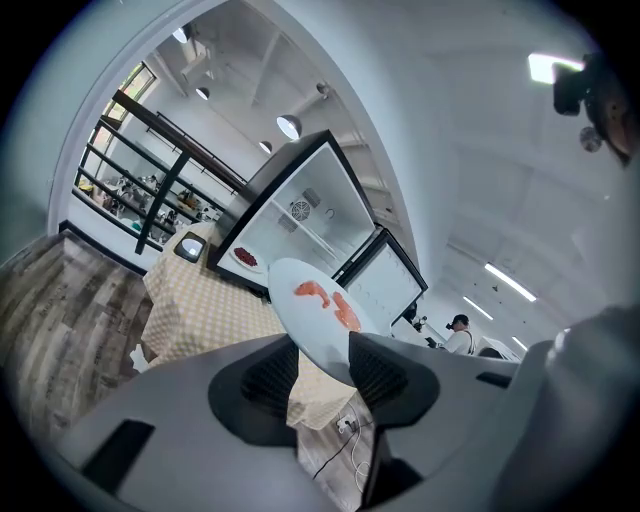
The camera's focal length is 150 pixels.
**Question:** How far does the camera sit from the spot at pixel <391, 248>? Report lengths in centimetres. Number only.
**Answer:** 57.4

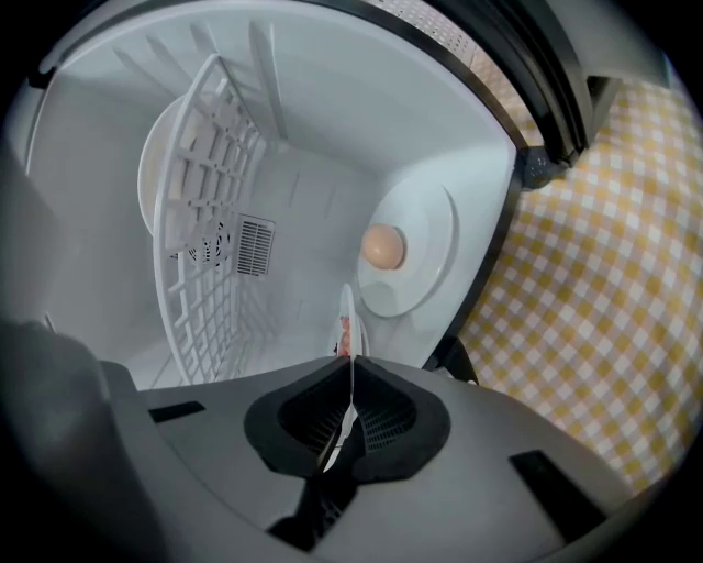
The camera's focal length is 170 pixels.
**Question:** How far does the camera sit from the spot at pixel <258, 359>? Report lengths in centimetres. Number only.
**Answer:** 25.5

